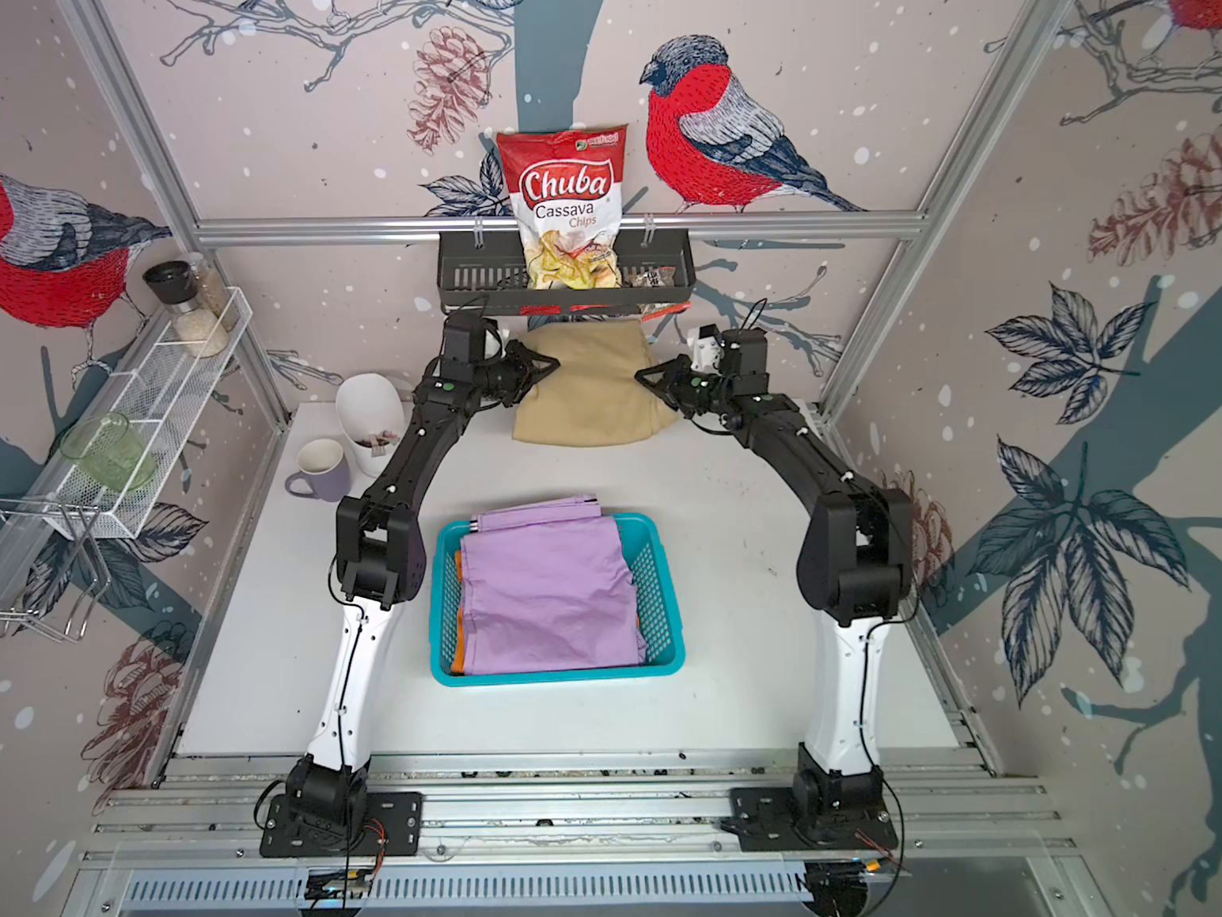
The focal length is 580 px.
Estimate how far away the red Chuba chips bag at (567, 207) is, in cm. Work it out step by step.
Endpoints: (514, 207), (620, 207)
Real size ≈ 15.6 cm
Size in the image = 620 − 514 = 106 px
Distance from the camera = focal length × real size / size in the image = 580 × 15.6 / 106 = 85.4 cm
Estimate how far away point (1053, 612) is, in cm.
75.4
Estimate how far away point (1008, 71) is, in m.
0.77
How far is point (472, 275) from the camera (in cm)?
95.7
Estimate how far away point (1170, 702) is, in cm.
61.9
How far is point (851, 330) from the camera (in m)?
1.14
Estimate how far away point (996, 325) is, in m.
0.83
